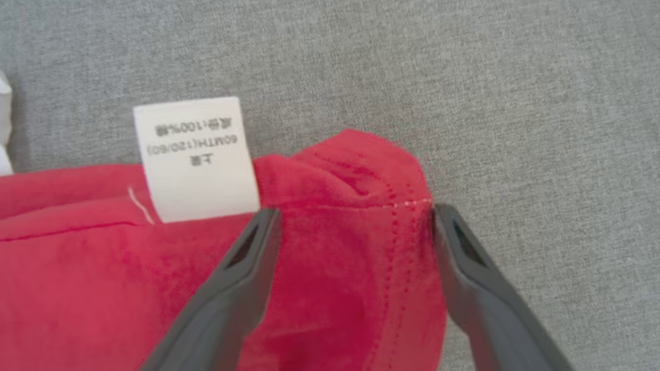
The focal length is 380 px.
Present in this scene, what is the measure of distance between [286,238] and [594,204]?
0.11 metres

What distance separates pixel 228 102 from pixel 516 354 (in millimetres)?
88

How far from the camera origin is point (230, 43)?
0.15 m

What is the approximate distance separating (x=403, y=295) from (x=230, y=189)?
60 millimetres

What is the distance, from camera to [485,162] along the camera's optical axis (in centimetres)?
13.4

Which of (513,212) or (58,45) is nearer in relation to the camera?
(513,212)

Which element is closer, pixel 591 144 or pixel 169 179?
pixel 169 179

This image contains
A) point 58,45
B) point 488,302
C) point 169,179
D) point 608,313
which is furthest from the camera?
point 58,45

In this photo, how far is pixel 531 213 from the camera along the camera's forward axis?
13.1 centimetres

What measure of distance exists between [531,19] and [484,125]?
0.05 meters

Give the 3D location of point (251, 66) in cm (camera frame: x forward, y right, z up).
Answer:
(14.9, -2.9, 4.5)

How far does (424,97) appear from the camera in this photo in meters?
0.14

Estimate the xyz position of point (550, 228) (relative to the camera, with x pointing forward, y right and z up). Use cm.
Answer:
(12.9, 8.0, -1.5)

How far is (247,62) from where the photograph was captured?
0.491 ft

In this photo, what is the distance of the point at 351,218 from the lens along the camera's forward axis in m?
0.11

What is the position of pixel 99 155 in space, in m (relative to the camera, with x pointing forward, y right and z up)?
(0.150, -0.086, 0.011)

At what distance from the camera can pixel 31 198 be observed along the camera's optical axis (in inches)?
5.61

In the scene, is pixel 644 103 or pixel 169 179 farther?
pixel 644 103

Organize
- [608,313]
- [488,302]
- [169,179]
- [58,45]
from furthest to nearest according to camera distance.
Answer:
1. [58,45]
2. [608,313]
3. [169,179]
4. [488,302]

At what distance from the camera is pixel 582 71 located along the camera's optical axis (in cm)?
13.6

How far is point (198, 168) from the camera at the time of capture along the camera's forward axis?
0.10 metres

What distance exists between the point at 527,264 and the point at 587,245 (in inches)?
0.93

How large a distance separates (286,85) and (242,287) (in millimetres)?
87
